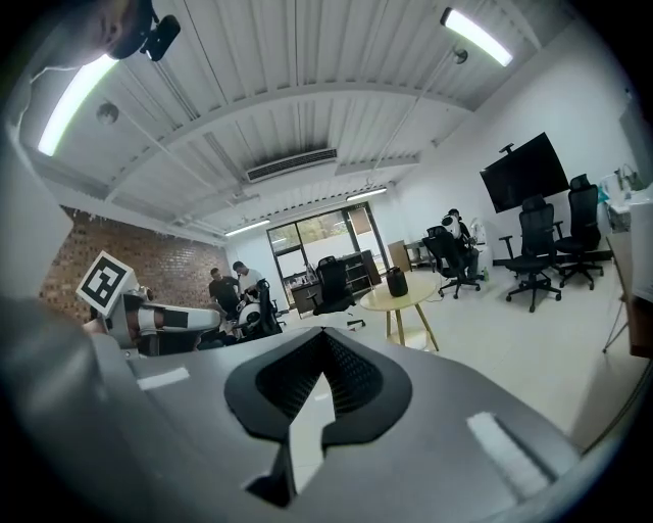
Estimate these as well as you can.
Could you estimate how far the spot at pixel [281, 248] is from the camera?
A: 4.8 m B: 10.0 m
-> A
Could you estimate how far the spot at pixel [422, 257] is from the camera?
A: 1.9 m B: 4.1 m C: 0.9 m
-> B
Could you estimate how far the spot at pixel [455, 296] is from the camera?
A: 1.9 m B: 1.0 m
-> A
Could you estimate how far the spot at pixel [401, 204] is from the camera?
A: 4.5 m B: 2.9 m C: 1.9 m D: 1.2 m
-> A
